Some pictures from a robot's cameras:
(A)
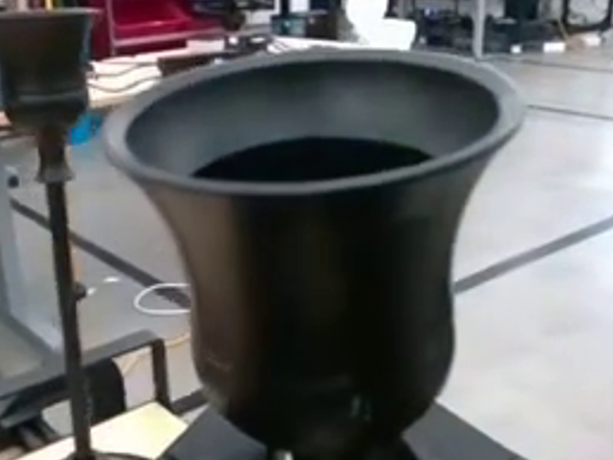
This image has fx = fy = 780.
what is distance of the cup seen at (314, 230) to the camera It's roughly 0.2ft from the lens.
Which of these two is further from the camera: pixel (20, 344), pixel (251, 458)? Pixel (20, 344) is further.
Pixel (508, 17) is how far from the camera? Approximately 19.8ft.
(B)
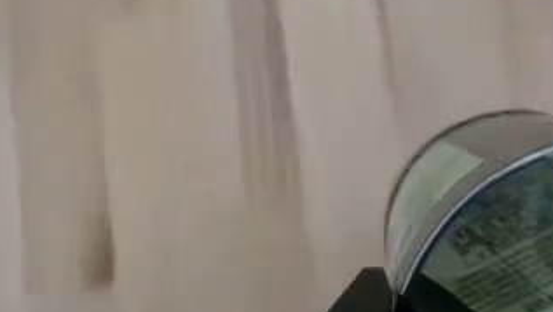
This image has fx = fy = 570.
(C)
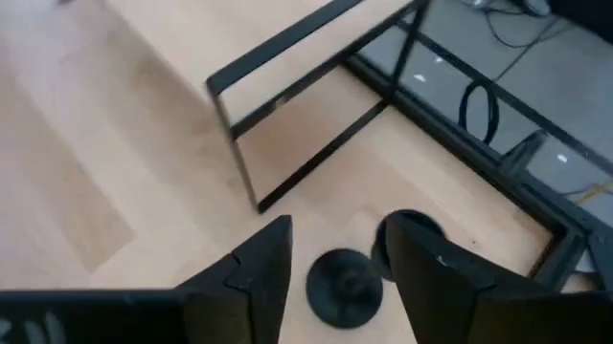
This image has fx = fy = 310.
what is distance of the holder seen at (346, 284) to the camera 0.9ft.
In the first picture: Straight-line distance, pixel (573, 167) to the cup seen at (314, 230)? Approximately 13.7ft.
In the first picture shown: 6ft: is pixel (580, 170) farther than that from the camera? Yes
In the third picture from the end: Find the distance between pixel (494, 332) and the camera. It's roughly 8.1ft from the lens.
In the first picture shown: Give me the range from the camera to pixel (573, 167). I'd say 13.2ft.
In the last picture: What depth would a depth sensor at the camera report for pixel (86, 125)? About 1.1ft from the camera.
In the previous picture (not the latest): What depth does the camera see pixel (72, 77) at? It's roughly 1.0ft from the lens.
